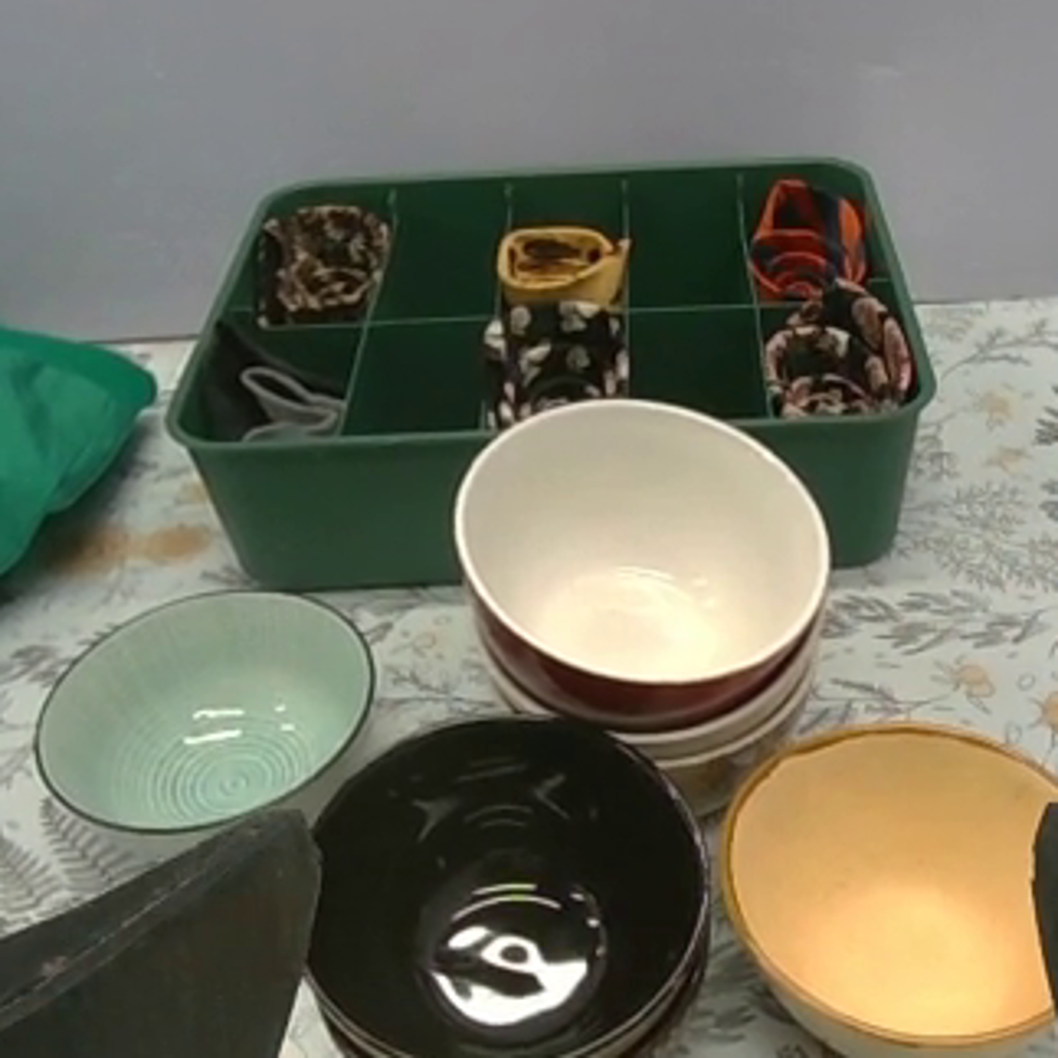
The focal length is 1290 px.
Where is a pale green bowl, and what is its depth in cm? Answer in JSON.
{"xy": [217, 709], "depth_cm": 47.3}
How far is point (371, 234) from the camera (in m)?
0.645
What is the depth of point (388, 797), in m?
0.373
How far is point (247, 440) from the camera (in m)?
0.513
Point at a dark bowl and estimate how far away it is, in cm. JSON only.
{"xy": [519, 869], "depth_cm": 39.1}
